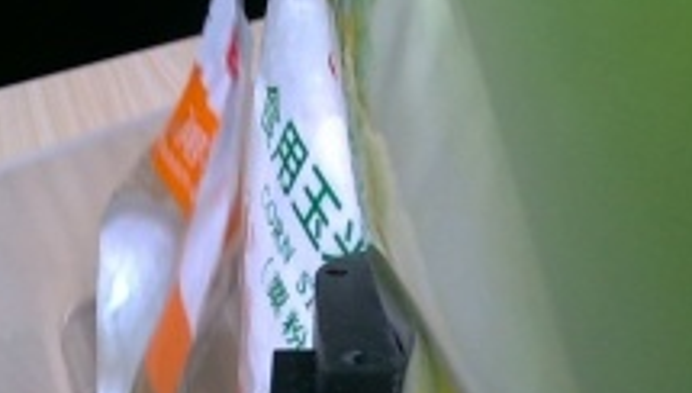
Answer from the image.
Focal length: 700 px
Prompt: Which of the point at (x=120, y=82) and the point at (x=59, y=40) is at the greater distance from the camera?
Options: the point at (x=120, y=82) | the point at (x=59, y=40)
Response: the point at (x=59, y=40)

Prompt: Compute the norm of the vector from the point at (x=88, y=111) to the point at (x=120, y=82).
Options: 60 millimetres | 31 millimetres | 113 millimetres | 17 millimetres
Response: 31 millimetres

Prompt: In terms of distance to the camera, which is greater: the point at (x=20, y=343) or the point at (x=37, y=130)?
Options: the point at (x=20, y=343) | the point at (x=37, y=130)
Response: the point at (x=37, y=130)

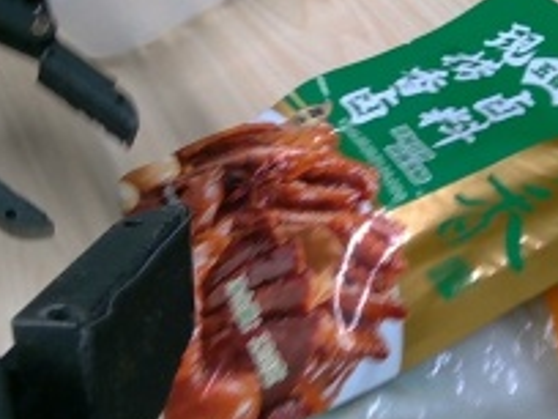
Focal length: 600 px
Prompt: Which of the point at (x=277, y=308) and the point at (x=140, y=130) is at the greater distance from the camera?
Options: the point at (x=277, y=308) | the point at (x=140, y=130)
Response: the point at (x=140, y=130)

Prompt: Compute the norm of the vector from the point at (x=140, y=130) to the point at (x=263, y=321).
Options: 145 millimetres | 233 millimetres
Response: 145 millimetres

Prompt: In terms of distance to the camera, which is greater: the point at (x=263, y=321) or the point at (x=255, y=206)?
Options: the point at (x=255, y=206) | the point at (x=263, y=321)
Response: the point at (x=255, y=206)

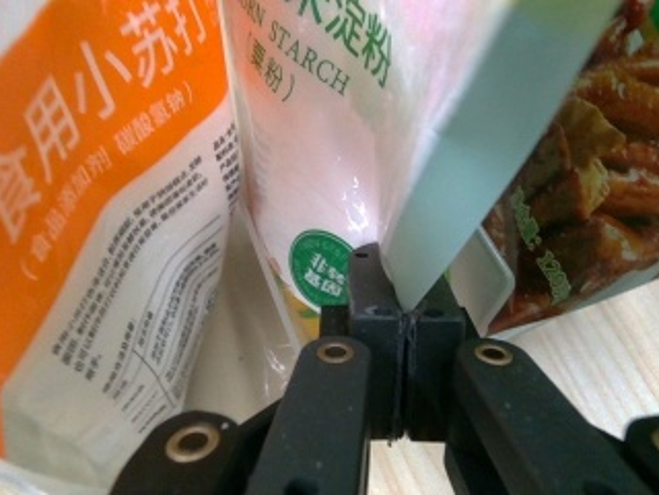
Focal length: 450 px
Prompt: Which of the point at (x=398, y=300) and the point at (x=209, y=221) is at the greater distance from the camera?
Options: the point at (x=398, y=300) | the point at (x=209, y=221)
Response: the point at (x=209, y=221)

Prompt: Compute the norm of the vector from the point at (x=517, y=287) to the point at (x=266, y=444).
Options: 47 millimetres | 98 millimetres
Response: 98 millimetres

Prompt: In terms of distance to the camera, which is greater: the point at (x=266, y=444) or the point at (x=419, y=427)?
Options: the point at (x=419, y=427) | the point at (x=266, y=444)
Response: the point at (x=419, y=427)

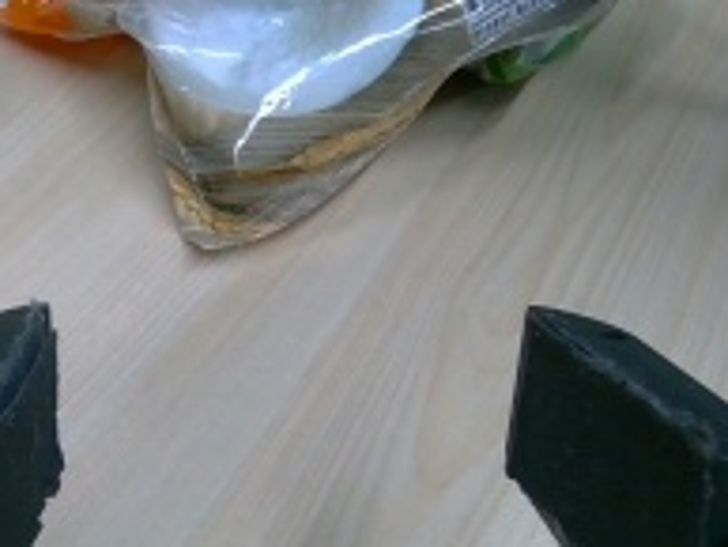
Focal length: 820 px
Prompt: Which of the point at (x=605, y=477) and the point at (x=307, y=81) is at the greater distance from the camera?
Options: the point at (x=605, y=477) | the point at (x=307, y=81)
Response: the point at (x=307, y=81)

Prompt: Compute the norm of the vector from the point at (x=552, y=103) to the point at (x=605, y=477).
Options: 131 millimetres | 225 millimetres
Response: 225 millimetres

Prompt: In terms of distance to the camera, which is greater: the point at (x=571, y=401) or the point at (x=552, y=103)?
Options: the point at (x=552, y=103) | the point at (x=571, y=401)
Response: the point at (x=552, y=103)

